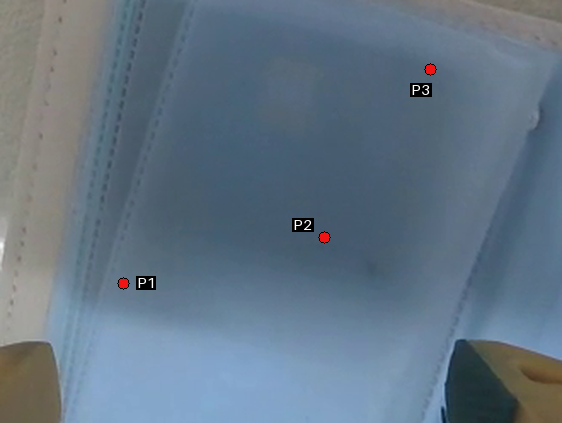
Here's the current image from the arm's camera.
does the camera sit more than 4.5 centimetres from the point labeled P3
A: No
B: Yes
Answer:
B
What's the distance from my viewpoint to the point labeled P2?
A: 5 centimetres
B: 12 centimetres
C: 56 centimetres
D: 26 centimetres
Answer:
B
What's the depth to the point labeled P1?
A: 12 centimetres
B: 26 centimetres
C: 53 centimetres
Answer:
A
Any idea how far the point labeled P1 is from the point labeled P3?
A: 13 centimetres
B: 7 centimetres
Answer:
B
